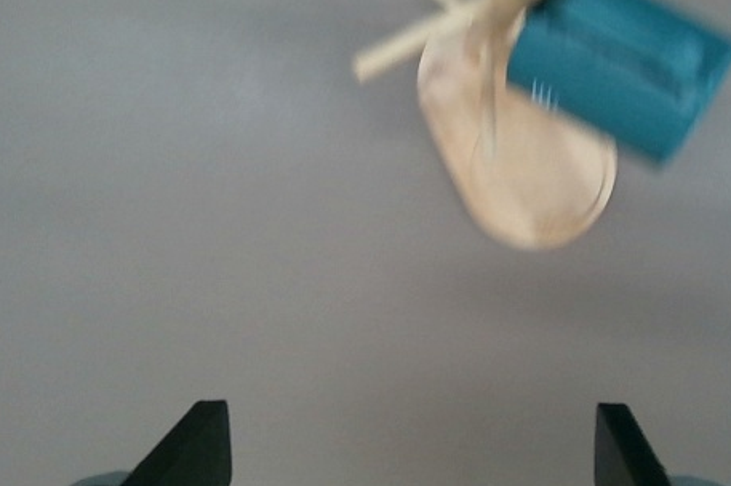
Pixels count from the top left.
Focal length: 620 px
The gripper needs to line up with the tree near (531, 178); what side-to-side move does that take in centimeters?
right: 8.0 cm

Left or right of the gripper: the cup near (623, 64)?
right

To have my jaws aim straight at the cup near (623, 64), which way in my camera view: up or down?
up

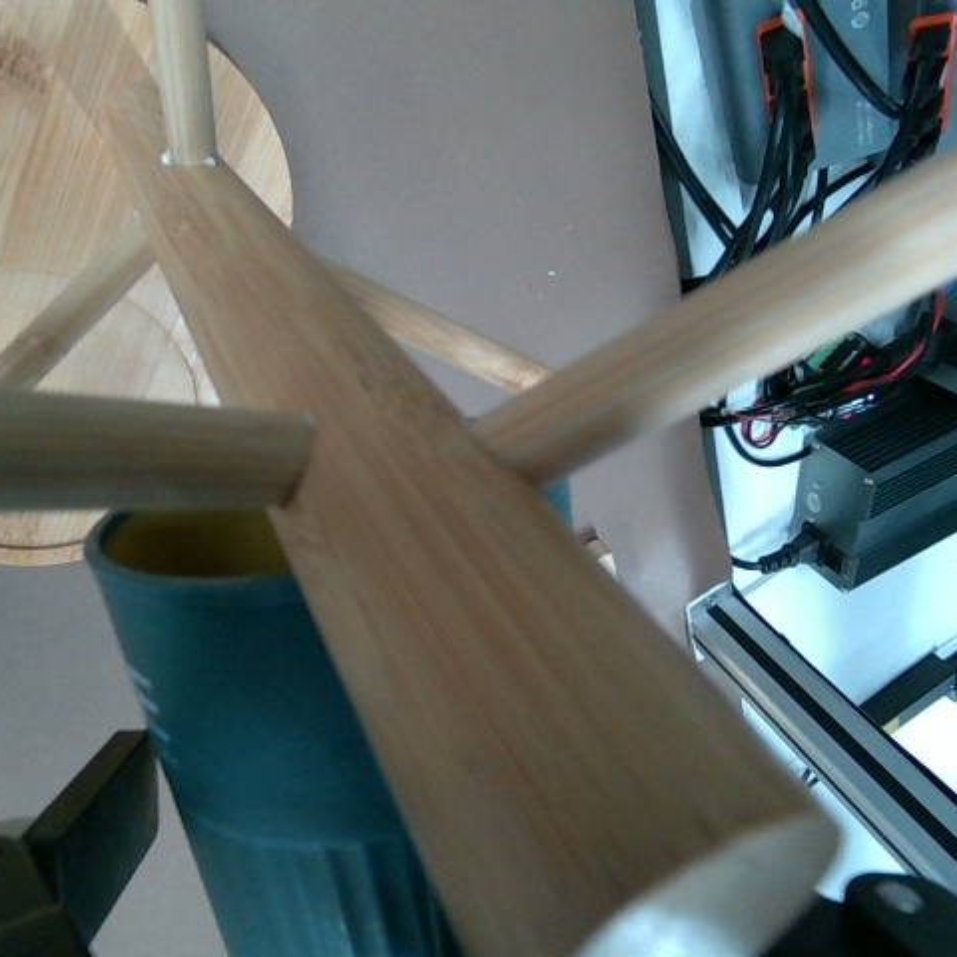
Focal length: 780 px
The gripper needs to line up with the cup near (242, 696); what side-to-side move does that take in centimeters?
left: 1.3 cm

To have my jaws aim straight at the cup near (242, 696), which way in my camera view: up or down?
up

